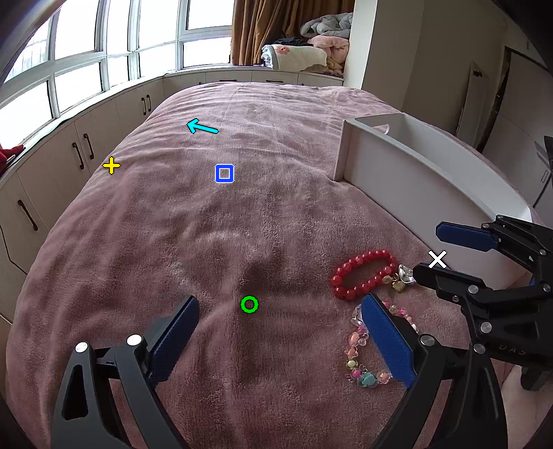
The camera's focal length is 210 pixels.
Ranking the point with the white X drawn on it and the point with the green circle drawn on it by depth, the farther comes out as the point with the white X drawn on it.
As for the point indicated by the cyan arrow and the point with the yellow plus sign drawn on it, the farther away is the point indicated by the cyan arrow.
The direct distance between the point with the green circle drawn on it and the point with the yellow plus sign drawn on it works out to 0.334 m.
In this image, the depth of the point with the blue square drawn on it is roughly 0.257 m.
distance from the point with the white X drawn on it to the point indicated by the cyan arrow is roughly 0.480 m
